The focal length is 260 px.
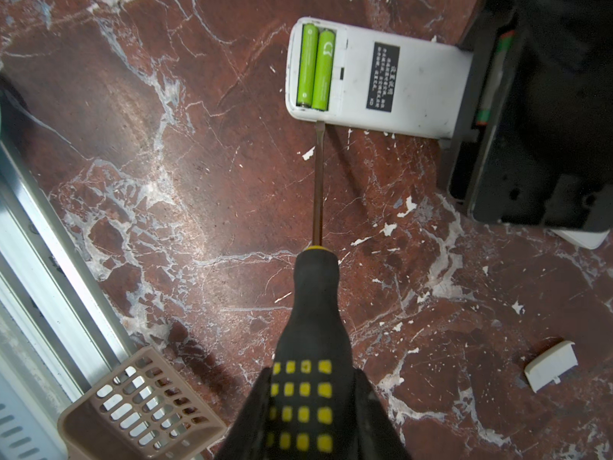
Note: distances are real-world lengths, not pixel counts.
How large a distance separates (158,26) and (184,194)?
0.100 meters

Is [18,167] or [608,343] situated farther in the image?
[608,343]

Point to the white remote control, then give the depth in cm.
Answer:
(399, 76), 16.5 cm

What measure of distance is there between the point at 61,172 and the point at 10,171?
0.031 meters

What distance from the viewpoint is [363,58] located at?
161 millimetres

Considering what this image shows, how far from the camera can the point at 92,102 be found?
17.1 cm

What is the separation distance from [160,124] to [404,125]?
16.4cm

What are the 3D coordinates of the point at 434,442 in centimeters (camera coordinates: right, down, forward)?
(12.6, 19.5, 25.2)

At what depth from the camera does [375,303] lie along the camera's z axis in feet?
0.712

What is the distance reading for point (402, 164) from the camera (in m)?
0.196

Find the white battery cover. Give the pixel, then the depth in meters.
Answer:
(551, 365), 0.240 meters

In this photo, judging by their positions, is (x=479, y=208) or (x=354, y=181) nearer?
(x=479, y=208)

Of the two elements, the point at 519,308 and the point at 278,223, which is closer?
the point at 278,223

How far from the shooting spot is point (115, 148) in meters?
0.178

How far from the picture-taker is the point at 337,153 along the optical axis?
191 mm

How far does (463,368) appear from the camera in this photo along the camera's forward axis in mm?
238

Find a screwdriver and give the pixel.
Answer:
[314, 311]

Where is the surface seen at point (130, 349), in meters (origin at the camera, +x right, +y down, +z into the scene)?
(-0.139, 0.088, 0.206)

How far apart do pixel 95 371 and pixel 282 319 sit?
15.3 centimetres

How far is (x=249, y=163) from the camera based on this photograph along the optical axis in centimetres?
18.7
